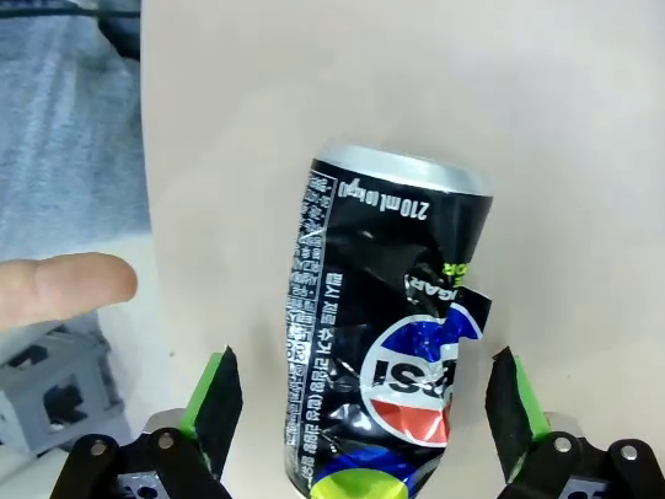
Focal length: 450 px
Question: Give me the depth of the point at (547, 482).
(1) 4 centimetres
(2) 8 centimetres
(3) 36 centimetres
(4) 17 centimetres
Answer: (2) 8 centimetres

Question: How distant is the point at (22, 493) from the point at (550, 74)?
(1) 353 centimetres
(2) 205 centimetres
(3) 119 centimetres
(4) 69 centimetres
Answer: (2) 205 centimetres

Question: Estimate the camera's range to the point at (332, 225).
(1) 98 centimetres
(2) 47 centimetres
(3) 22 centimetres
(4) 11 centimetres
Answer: (4) 11 centimetres

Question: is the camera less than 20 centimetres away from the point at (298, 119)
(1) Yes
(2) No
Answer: (1) Yes

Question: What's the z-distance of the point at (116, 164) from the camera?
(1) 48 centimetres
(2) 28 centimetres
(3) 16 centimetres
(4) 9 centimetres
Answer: (2) 28 centimetres

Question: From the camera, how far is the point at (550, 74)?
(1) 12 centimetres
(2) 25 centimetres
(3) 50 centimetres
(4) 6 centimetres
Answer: (1) 12 centimetres

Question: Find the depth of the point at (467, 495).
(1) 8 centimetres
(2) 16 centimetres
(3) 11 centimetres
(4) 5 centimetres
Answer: (2) 16 centimetres

